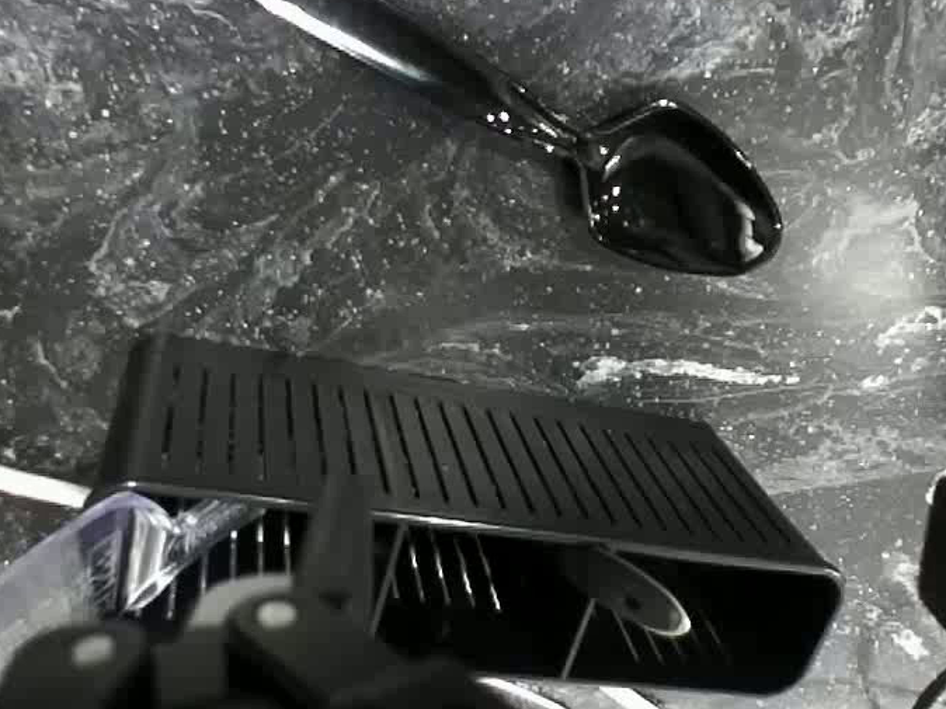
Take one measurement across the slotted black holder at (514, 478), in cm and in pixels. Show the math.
Actual size ≈ 24.3 cm
Opposite edges: (100, 473), (838, 576)
Size in the image = √((838 − 100)² + (576 − 473)²) = 745 px
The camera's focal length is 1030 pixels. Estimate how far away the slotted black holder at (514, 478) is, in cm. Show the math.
Distance from the camera = focal length × actual size / size in the image = 1030 × 24.3 / 745 = 33.6 cm
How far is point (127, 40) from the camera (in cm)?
33.8
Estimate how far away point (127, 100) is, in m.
0.347
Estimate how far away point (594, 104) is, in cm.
37.5
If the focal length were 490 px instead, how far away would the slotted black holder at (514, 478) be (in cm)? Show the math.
Distance from the camera = focal length × actual size / size in the image = 490 × 24.3 / 745 = 16.0 cm
